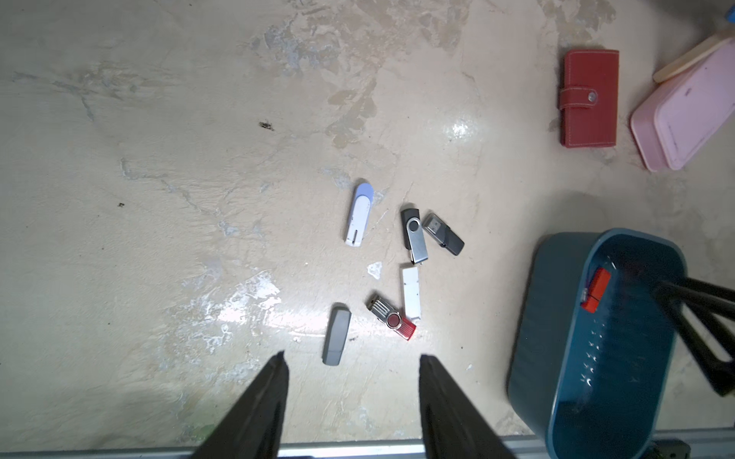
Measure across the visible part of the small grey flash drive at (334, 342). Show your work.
Real size ≈ 5.8 cm
Endpoints: (329, 365), (343, 305)
Size in the image = √((343 - 329)² + (365 - 305)²) = 62 px
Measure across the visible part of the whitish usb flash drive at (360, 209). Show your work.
Real size ≈ 6.0 cm
Endpoints: (352, 246), (366, 183)
Size in the image = √((366 - 352)² + (246 - 183)²) = 65 px
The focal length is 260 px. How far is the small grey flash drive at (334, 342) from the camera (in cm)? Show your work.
Distance from the camera = focal length · real size / size in the image = 260 · 5.8 / 62 = 24.3 cm
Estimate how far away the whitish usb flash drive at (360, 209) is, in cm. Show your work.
Distance from the camera = focal length · real size / size in the image = 260 · 6.0 / 65 = 24.0 cm
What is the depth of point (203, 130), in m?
0.222
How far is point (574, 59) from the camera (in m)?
0.299
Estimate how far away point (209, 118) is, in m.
0.223
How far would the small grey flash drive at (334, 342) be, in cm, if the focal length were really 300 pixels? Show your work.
Distance from the camera = focal length · real size / size in the image = 300 · 5.8 / 62 = 28.1 cm
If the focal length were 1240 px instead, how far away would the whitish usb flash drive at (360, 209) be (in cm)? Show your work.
Distance from the camera = focal length · real size / size in the image = 1240 · 6.0 / 65 = 114.5 cm
